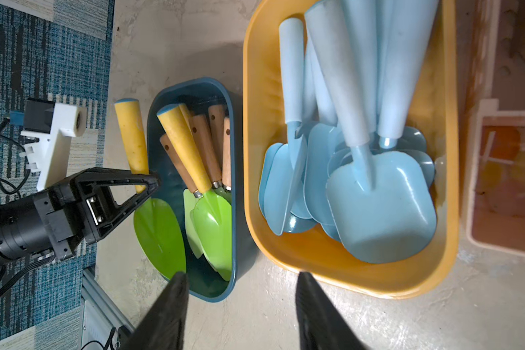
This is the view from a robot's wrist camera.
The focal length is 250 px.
How much should the hand move in the plane perpendicular to the gripper's axis to point right at the yellow plastic bin located at (249, 106)?
0.6cm right, 1.5cm up
Operator check: the dark teal plastic bin located at (196, 84) left or right of TCP?
Left
How much reach is still needed along the approach axis to get level with the green-bladed metal shovel located at (132, 140)?
Roughly 18.8cm
How far ahead, along the approach direction, is the dark teal plastic bin located at (196, 84) from the gripper fingers?
Roughly 23.7cm
Sideways, where's the green-bladed metal shovel located at (132, 140) compared to the fingertips?
12.4cm left
How far does the hand need to go straight ahead to be even with the yellow plastic bin located at (249, 106)?
Roughly 18.1cm
Estimate the vertical offset, in the gripper's own frame, from the end-effector axis to the dark teal plastic bin located at (196, 84).
2.3cm up
